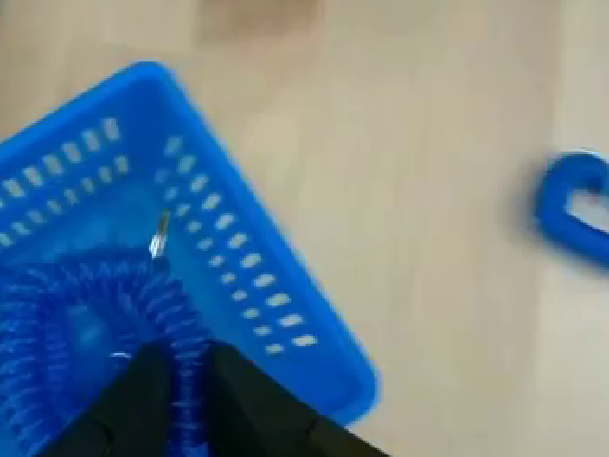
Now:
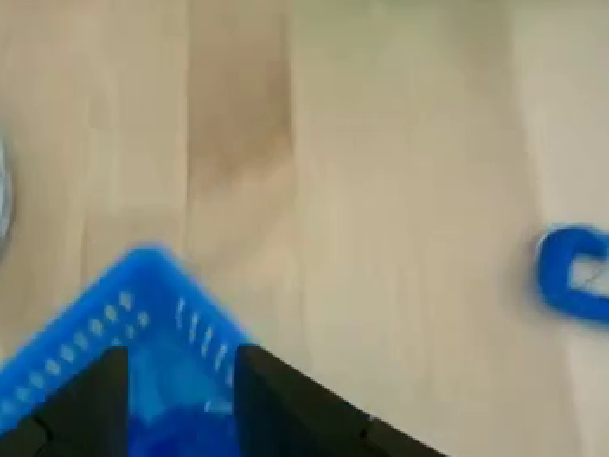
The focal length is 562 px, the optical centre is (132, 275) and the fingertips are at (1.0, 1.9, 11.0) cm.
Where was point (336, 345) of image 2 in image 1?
[321, 229]
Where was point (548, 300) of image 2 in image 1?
[539, 224]
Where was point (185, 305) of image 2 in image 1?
[180, 147]
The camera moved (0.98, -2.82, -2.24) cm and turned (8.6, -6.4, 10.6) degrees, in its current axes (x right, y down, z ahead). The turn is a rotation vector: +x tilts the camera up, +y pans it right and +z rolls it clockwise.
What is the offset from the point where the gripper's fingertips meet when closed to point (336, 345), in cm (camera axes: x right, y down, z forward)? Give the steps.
In image 1: (321, 229)
Lens distortion: small
With the camera's turn undone = (321, 229) rotated by (-8.6, 6.4, -10.6) degrees = (388, 272)
Parallax in y = 272 − 345 = -73 px
Pixels from centre = 272 − 275 = -3 px
Depth = (focal length × move down − pixels from centre × move ahead) ÷ parallax = (562 × (-2.82) − (-3) × (-2.24)) ÷ (-73) = (-1584.84 − 6.72) ÷ (-73) = -1591.56 ÷ (-73) = 21.8 cm
Right of the camera = (x − centre x) × depth ÷ focal length = (336 − 132) × 21.8 ÷ 562 = 7.9 cm
Down from the camera = (y − centre y) × depth ÷ focal length = (345 − 275) × 21.8 ÷ 562 = 2.7 cm
Offset = (right, down, depth) − fingertips = (7.9, 2.7, 21.8) − (1.0, 1.9, 11.0) = (6.9, 0.8, 10.8) cm
Between the fingers? no
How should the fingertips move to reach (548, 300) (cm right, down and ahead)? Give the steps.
In image 1: (539, 224)
Lens distortion: small
With the camera's turn undone = (539, 224) rotated by (-8.6, 6.4, -10.6) degrees = (627, 221)
Parallax in x = 627 − 548 = 79 px
Pixels from centre = 627 − 132 = 495 px
Depth = (focal length × move right − pixels from centre × move ahead) ÷ parallax = (562 × 0.98 − 495 × (-2.24)) ÷ 79 = (550.76 − (-1108.8)) ÷ 79 = 1659.56 ÷ 79 = 21.0 cm
Right of the camera ≈ 15.8 cm
Down from the camera ≈ 1.0 cm
Offset = (right, down, depth) − fingertips = (15.8, 1.0, 21.0) − (1.0, 1.9, 11.0) = (14.8, -0.9, 10.0) cm
Between the fingers? no
